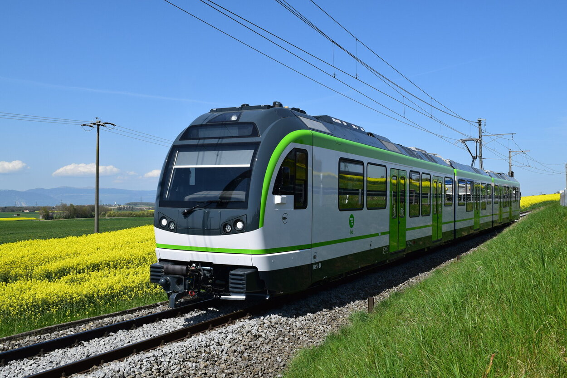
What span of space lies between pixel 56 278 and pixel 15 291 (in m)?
2.05

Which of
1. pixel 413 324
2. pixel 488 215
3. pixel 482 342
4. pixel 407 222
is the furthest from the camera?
pixel 488 215

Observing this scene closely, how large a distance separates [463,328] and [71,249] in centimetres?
1344

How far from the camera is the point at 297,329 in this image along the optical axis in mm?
6891

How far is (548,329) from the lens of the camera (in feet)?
11.4

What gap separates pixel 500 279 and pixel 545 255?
0.97 metres

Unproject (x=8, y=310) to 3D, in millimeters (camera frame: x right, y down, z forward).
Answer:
(-5201, 2294, 8055)

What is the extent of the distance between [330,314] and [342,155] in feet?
10.7

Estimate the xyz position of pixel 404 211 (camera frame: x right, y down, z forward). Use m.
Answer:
(3.44, 0.63, 12.10)

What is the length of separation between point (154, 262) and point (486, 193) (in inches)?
665

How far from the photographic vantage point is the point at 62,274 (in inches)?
471

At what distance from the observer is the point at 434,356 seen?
355 cm

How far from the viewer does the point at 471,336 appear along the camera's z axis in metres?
3.87

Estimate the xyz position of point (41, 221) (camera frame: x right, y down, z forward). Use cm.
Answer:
(-3673, 489, 6456)

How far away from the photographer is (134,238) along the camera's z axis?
54.0 feet

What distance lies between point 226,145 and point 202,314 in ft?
10.1

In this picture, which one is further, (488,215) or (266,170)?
(488,215)

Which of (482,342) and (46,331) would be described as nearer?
(482,342)

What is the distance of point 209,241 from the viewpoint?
24.0 feet

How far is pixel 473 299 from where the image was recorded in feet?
16.2

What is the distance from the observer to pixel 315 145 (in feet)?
26.5

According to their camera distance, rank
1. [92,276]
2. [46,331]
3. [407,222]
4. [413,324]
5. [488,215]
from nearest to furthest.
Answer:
[413,324], [46,331], [92,276], [407,222], [488,215]
